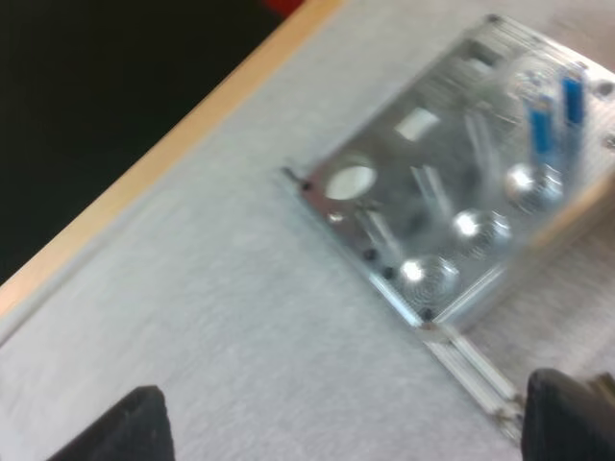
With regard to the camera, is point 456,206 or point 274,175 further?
point 274,175

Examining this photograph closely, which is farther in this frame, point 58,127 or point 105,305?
point 58,127

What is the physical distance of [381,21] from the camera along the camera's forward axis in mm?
645

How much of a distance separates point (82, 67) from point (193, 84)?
198 millimetres

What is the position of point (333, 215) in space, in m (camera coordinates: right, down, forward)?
(0.012, -0.022, 0.490)

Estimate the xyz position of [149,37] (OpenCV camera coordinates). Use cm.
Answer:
(-26.7, -32.2, 92.9)

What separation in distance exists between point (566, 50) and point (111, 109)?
2.369 ft

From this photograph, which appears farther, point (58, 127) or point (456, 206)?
point (58, 127)

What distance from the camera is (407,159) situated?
48.5cm

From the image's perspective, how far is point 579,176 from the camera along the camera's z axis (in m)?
0.425

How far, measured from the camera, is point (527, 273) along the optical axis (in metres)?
0.463

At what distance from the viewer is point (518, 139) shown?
0.454m

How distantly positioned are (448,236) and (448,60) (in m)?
0.171

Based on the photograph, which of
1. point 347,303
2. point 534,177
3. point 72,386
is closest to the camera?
point 534,177

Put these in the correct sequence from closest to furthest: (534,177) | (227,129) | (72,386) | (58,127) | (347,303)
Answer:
(534,177), (347,303), (72,386), (227,129), (58,127)

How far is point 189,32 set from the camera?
96.9 cm

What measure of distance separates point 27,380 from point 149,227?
201mm

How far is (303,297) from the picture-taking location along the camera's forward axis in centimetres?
53.3

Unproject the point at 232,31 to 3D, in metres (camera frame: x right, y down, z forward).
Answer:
(-0.151, -0.366, 1.021)

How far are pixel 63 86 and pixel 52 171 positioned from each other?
0.461 ft

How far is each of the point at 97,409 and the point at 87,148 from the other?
0.534 meters

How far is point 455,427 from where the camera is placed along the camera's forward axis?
0.434 meters

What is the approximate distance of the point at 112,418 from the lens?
0.082m
